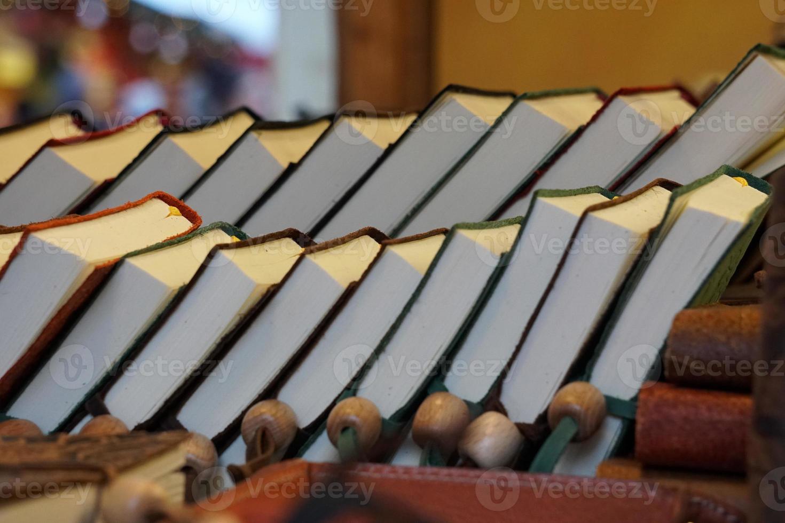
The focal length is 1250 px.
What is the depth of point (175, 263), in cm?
56.5
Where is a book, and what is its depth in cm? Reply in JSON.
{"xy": [672, 291], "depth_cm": 50.6}
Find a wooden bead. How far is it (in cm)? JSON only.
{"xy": [440, 422], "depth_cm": 49.9}
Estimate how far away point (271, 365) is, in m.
0.547
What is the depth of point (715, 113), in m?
0.659
